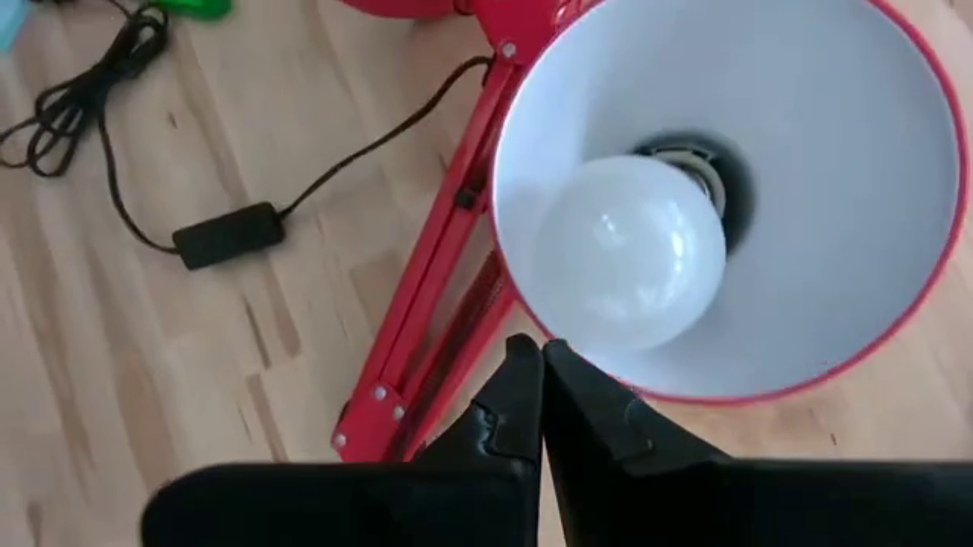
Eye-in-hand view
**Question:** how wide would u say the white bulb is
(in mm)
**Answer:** 54 mm

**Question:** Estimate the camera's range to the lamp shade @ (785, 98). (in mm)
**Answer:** 143 mm

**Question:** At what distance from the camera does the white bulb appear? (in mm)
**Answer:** 138 mm

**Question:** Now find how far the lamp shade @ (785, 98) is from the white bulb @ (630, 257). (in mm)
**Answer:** 67 mm

